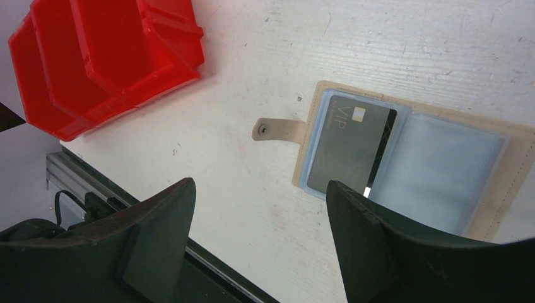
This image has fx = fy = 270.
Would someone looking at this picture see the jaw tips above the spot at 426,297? Yes.
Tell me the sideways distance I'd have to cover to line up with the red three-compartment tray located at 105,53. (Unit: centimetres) For the red three-compartment tray located at 105,53: 19.0 cm to the left.
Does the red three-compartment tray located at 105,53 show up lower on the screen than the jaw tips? No.
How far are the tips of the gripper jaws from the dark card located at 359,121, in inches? About 4.6 in.
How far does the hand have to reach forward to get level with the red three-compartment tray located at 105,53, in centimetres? Close to 21.9 cm.
